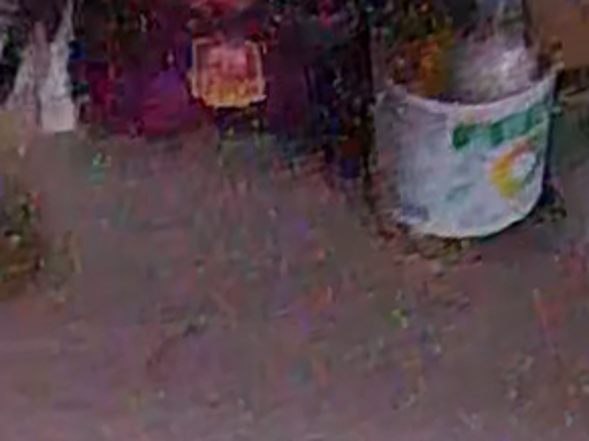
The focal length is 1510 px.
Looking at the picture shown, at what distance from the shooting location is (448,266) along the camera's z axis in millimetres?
527

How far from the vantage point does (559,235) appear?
0.516m

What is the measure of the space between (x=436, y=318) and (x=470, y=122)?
0.317ft

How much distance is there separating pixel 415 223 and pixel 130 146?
4.20 inches

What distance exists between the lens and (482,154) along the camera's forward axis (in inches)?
19.12

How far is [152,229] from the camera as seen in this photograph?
56.7 cm

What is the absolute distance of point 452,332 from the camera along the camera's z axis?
549 millimetres

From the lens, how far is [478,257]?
52.6cm

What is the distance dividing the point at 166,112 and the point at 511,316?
14.3cm

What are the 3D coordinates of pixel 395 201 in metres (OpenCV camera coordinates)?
(0.034, -0.006, 0.505)

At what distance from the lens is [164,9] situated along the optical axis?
19.43 inches

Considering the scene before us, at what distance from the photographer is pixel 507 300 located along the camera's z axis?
1.765 feet

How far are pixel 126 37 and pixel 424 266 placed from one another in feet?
0.421

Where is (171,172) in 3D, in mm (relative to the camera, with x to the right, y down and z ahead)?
(-44, -17, 549)

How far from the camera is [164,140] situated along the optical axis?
545mm

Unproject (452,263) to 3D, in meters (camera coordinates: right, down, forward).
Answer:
(0.055, 0.015, 0.528)

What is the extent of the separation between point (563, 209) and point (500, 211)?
2.2cm
